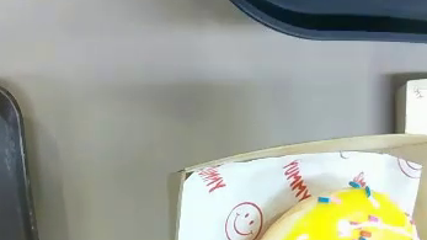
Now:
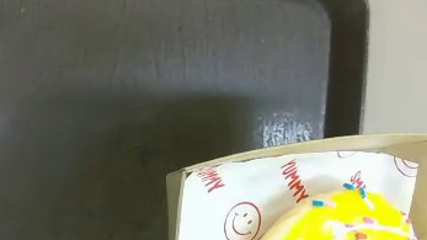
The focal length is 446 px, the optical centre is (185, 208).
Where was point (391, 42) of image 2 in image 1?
[89, 126]
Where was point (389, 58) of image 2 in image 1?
[89, 143]
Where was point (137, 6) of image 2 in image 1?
out of view
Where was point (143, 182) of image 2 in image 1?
out of view
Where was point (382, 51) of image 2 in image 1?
[79, 138]
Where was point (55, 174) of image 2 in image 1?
out of view
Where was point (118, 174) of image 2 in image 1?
out of view
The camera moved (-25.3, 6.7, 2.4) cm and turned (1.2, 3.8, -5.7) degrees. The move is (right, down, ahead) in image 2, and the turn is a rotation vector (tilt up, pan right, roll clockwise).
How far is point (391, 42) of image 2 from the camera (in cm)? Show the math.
In image 1: (89, 126)
Lens distortion: too large to triangulate
Depth ≈ 31.0 cm
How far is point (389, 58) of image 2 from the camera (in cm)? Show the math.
In image 1: (89, 143)
Lens distortion: too large to triangulate
Depth ≈ 31.3 cm
